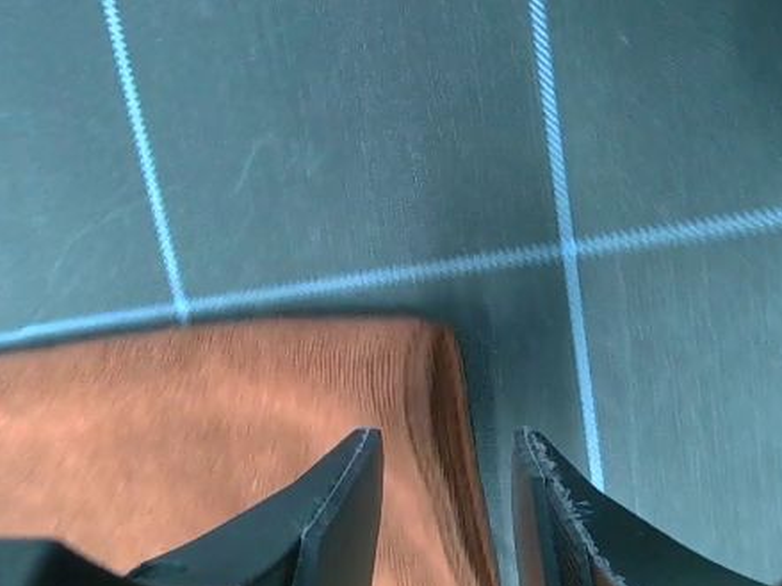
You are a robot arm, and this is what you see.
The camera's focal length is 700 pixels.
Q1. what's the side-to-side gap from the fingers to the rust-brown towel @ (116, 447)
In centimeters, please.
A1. left by 9.5 cm

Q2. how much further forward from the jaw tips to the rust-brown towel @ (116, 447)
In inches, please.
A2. 1.1 in

